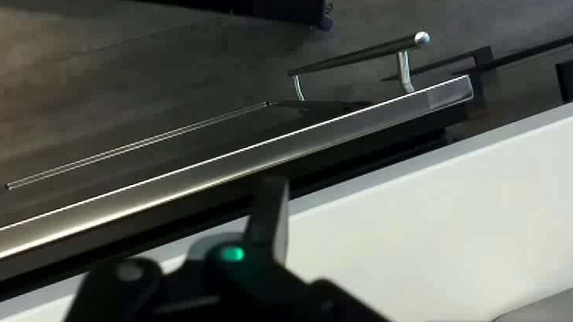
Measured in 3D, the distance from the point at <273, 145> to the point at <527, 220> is seven inches.
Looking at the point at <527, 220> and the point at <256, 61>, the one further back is the point at <256, 61>.
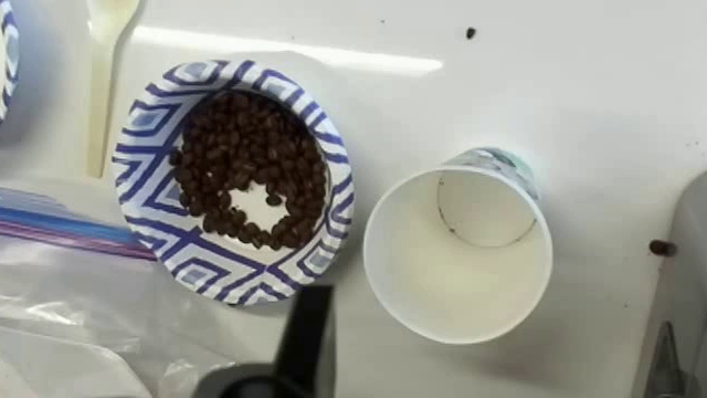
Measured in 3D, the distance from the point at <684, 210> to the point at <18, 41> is sixteen inches.
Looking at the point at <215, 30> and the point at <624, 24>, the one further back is the point at <215, 30>.
